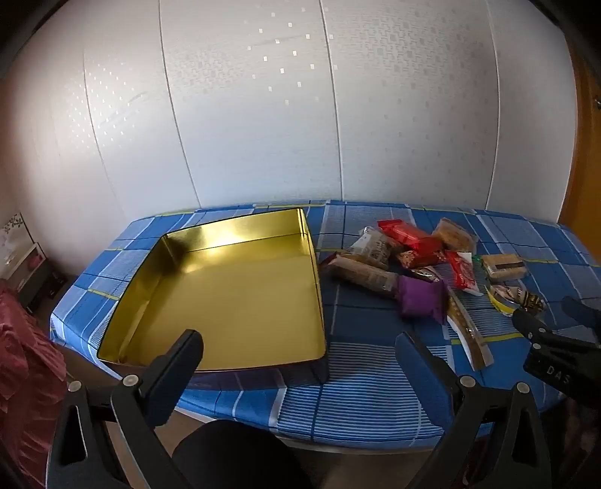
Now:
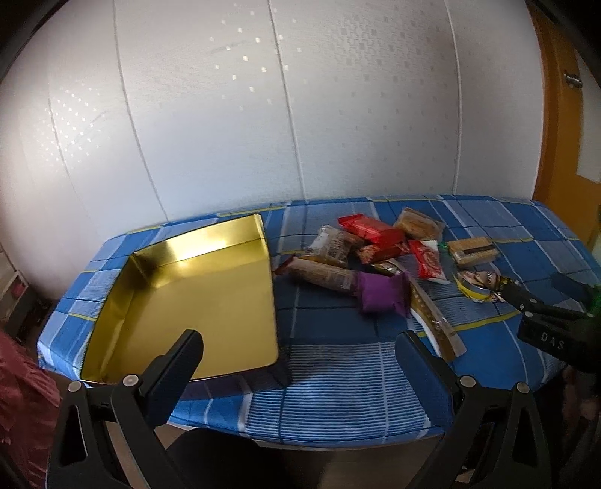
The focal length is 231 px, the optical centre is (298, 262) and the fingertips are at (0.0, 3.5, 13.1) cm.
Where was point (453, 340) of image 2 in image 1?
[483, 350]
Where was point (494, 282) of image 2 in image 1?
[523, 298]
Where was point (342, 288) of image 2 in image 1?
[383, 290]
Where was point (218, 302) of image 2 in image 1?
[255, 293]
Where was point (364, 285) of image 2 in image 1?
[405, 289]
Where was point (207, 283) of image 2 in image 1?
[243, 272]
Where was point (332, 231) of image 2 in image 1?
[375, 233]
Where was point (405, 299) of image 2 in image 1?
[442, 307]
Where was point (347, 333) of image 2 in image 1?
[386, 334]
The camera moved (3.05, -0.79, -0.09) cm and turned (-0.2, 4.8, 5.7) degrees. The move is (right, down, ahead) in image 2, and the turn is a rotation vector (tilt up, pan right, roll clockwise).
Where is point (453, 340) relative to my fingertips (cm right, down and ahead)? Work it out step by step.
In image 1: (483, 350)
Lens distortion: too large to triangulate
Depth by eye ≈ 19.7 cm
Right of the camera ≈ 16.6 cm
Down from the camera ≈ 8.4 cm
Offset = (right, down, depth) - fingertips = (16.6, 8.4, 19.7) - (0.0, 3.5, 13.1) = (16.6, 4.9, 6.6) cm
Would the fingertips close on that exact spot? no
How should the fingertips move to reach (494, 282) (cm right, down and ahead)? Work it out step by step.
In image 1: (523, 298)
Lens distortion: too large to triangulate
Depth by eye ≈ 20.6 cm
Right of the camera ≈ 24.0 cm
Down from the camera ≈ 2.5 cm
Offset = (right, down, depth) - fingertips = (24.0, 2.5, 20.6) - (0.0, 3.5, 13.1) = (24.0, -1.0, 7.5) cm
Would the fingertips close on that exact spot? no
